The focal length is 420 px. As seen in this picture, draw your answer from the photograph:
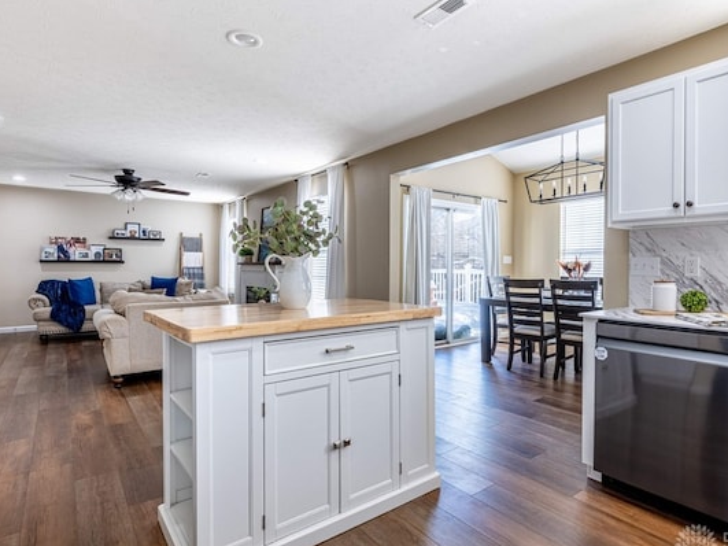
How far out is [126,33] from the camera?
2458mm

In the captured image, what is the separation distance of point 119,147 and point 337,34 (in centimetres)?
356

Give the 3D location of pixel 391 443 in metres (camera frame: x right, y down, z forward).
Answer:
(0.14, 0.85, 2.12)

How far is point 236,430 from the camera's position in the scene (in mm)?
1678

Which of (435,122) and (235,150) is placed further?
(235,150)

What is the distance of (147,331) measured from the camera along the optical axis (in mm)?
4443

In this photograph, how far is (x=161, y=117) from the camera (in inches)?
153

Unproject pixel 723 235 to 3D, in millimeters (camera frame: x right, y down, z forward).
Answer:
(1973, -206, 2212)

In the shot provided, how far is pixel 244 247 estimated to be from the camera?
8.26 ft

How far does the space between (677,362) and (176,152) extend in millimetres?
5216

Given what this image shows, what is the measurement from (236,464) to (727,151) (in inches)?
103

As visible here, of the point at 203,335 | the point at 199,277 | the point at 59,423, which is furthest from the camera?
the point at 199,277

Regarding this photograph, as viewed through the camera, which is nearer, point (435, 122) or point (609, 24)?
point (609, 24)

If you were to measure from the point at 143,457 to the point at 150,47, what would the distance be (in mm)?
2512

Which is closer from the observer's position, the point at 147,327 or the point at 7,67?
the point at 7,67

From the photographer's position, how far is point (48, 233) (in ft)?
25.6

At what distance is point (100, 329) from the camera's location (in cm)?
442

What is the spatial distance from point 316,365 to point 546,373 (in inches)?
137

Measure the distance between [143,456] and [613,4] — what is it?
3716 mm

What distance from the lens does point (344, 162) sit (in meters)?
5.30

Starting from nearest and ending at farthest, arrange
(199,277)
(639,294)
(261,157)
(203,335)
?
(203,335)
(639,294)
(261,157)
(199,277)

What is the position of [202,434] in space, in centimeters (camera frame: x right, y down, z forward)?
(-59, 59, 161)

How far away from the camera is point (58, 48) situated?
8.74ft
